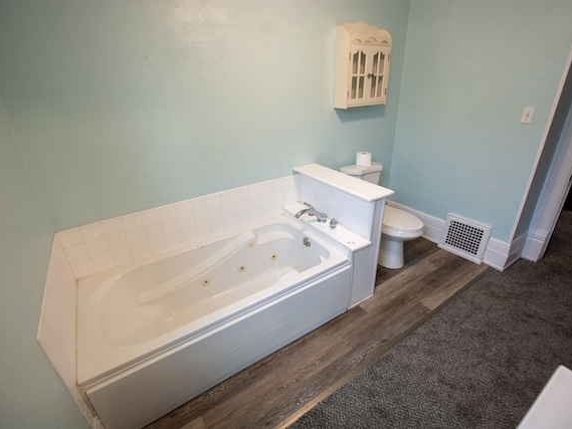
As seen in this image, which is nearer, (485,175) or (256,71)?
(256,71)

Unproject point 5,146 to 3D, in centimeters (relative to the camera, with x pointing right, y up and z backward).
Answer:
(-113, 28, -117)

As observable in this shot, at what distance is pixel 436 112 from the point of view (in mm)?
2364

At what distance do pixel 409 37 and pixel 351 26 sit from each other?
2.42ft

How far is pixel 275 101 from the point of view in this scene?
1.94m

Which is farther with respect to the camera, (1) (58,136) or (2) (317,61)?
(2) (317,61)

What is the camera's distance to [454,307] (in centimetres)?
193

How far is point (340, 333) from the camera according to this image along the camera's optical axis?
178 cm

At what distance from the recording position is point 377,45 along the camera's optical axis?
2.08 m

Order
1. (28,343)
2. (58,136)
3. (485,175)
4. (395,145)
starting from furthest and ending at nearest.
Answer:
(395,145), (485,175), (58,136), (28,343)

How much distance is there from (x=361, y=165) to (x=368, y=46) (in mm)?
867

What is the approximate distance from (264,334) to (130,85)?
4.83 feet

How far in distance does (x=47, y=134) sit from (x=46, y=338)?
94 centimetres

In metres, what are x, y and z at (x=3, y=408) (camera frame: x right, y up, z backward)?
(-0.64, -0.44, -0.66)

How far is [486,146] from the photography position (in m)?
2.14

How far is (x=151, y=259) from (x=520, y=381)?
2.14m

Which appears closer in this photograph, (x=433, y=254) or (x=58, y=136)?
(x=58, y=136)

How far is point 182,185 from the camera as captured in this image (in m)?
1.80

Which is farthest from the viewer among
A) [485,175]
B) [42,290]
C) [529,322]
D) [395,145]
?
[395,145]

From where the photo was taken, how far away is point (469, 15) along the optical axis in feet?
6.50

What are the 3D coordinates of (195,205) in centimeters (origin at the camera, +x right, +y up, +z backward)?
(-59, 6, -189)

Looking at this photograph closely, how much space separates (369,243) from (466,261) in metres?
1.19

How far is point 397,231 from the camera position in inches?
83.8
